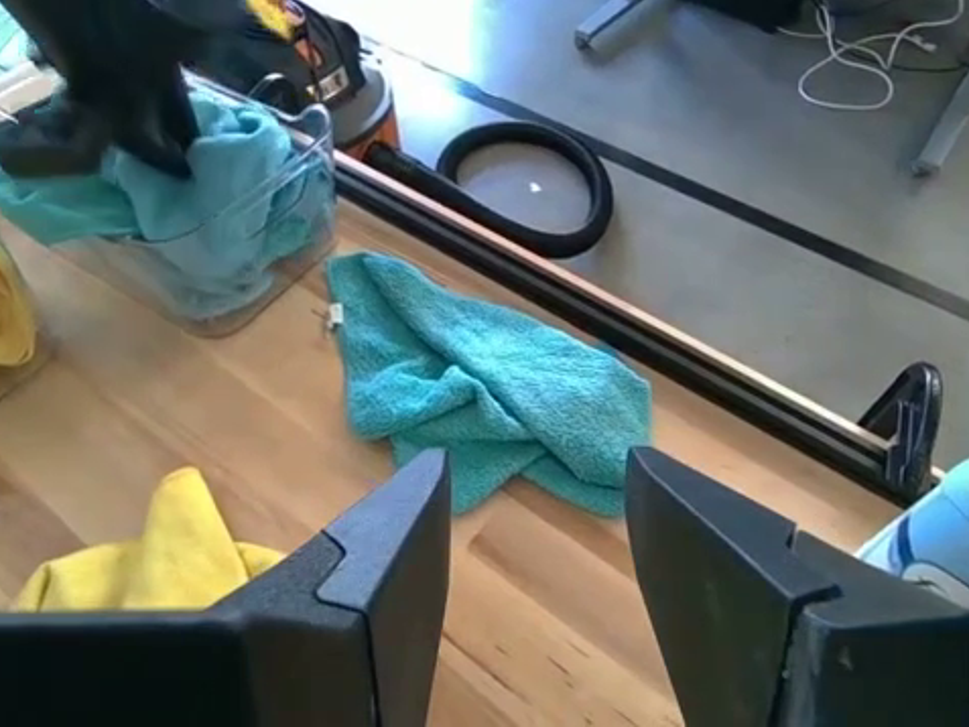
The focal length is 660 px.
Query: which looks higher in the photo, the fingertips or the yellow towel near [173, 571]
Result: The fingertips.
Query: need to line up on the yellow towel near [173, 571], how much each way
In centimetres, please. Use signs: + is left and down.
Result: 17.7, 17.2
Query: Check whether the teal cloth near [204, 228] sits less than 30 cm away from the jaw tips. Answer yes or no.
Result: No.
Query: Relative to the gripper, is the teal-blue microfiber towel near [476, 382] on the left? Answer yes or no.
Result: Yes.
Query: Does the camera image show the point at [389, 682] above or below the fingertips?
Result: Below.
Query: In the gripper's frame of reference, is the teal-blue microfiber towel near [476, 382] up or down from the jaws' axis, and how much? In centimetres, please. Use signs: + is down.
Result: 10.0
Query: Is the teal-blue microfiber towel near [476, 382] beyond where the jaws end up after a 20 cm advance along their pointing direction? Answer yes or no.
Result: Yes.
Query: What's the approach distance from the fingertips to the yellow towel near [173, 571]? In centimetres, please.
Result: 19.1
